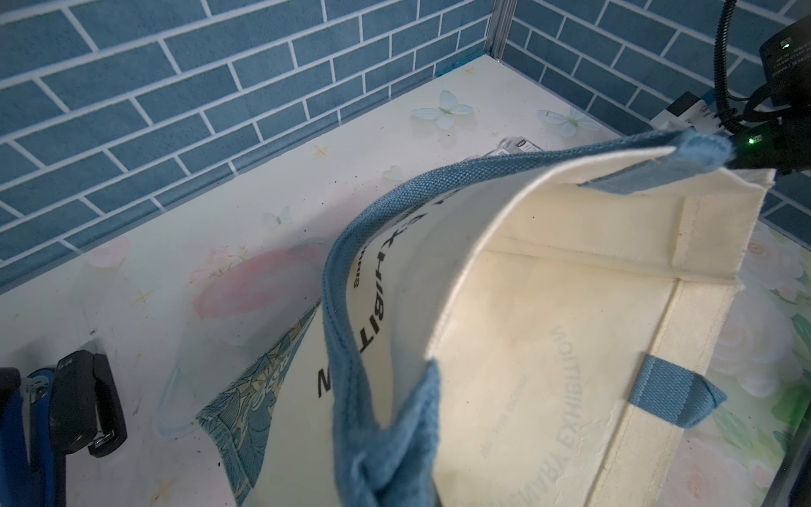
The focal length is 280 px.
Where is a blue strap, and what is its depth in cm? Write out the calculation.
Position in the image: (671, 391)
Endpoints: (667, 421), (689, 370)
Span in the image = sqrt((689 - 667)^2 + (421 - 370)^2) = 56 px
Actual span: about 3.9 cm
Depth = focal length * actual span / span in the image = 280 * 3.9 / 56 = 19.5 cm
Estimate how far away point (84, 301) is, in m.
0.366
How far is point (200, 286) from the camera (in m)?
0.378
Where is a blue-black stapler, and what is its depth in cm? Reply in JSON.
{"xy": [83, 412], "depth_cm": 27.1}
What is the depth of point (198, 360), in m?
0.335
